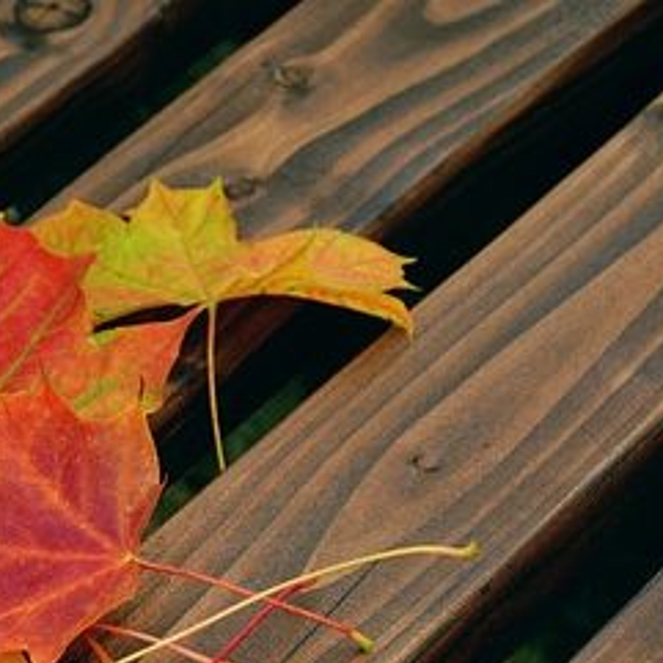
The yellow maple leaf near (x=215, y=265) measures 11.6 cm across.
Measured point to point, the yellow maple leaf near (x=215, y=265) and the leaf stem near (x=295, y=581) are 12.0 cm apart.
